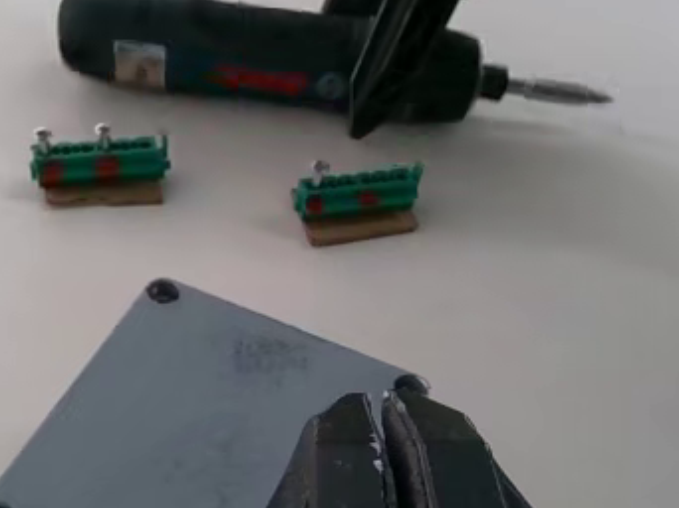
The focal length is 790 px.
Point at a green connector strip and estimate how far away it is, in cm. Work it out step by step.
Position in the image: (384, 189)
Endpoints: (295, 199), (417, 185)
Apparent size = sqrt((417 - 295)^2 + (199 - 185)^2) = 123 px
True size: about 4.2 cm
Depth = focal length * true size / apparent size = 790 * 4.2 / 123 = 27.0 cm
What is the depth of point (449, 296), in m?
0.260
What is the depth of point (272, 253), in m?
0.263
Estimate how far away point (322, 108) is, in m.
0.310
